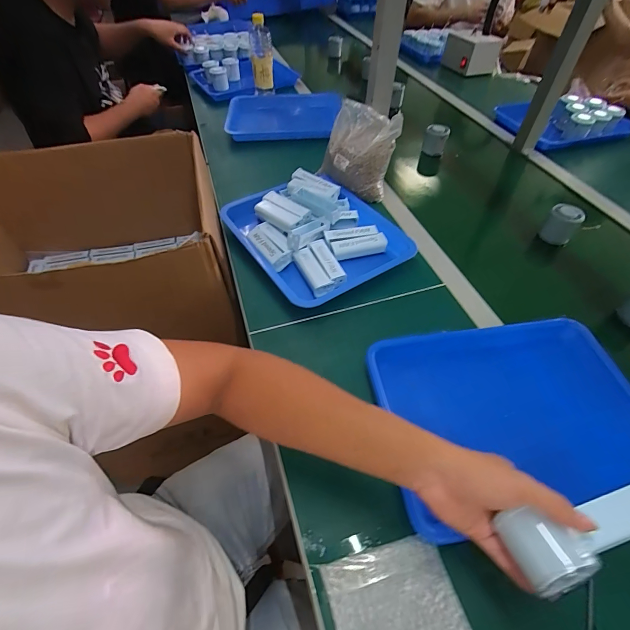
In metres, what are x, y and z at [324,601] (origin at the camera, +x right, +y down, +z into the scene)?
(0.009, 0.281, 0.349)

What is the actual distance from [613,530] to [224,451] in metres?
0.50

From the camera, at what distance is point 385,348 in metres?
0.52

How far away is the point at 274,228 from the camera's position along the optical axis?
678 millimetres

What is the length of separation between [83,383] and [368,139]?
68.8cm

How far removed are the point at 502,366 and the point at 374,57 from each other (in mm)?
624

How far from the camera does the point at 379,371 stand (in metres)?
0.52

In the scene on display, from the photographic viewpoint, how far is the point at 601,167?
1061mm

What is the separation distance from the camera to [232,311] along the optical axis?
2.410 ft

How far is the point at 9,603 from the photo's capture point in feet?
0.55

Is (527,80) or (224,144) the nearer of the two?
(224,144)

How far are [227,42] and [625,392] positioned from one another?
1.62m

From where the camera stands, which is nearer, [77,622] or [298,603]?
[77,622]

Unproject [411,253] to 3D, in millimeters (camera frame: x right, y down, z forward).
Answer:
(174, -111, 641)

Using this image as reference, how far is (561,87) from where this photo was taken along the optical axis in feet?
2.77

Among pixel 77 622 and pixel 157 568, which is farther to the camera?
pixel 157 568

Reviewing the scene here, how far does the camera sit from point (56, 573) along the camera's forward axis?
0.629 feet

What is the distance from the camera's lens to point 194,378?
338mm

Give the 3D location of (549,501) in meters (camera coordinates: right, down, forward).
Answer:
(0.187, 0.149, 0.284)

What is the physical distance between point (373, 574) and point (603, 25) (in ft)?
7.16

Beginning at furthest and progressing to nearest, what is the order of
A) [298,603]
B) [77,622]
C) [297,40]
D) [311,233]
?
[297,40], [311,233], [298,603], [77,622]

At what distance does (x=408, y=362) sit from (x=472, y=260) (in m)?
0.95

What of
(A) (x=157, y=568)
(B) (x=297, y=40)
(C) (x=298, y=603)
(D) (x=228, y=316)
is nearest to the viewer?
(A) (x=157, y=568)
